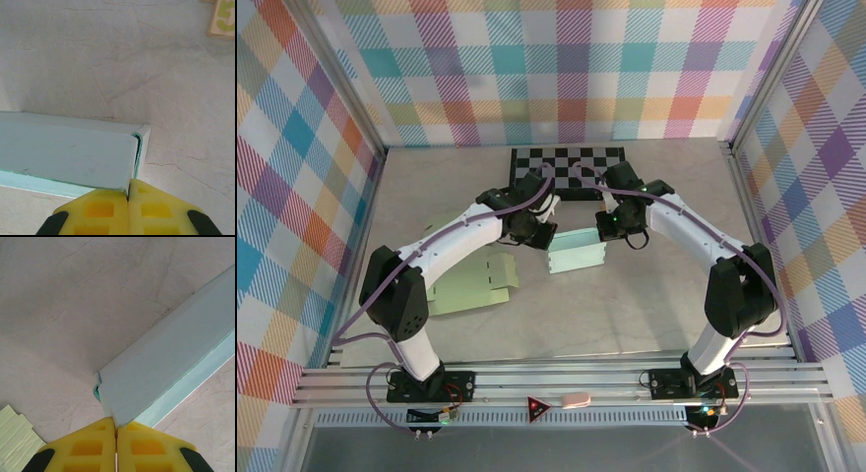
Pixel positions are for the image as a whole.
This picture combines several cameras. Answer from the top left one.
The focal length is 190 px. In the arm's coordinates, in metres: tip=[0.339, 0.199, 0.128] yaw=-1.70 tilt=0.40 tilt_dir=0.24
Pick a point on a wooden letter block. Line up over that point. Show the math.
Wooden letter block: pixel (230, 17)
Where the gripper would land: (143, 141)
Error right in the picture ≈ 0.078 m
Error up in the picture ≈ 0.115 m
Picture right, in the arm's axes = (cos(yaw), sin(yaw)) = (cos(-1.70), sin(-1.70)) = (-0.129, -0.992)
Picture up, in the arm's axes = (-sin(yaw), cos(yaw)) = (0.992, -0.129)
Move = error right × picture right + error up × picture up = 0.078 × (-0.129, -0.992) + 0.115 × (0.992, -0.129) = (0.104, -0.092) m
Target = tip + move = (0.339, 0.199) + (0.104, -0.092) = (0.443, 0.107) m
Length of the move = √(0.104² + (-0.092)²) = 0.139 m
Lined up already (within 0.02 m)? 0.139 ≥ 0.02, so no
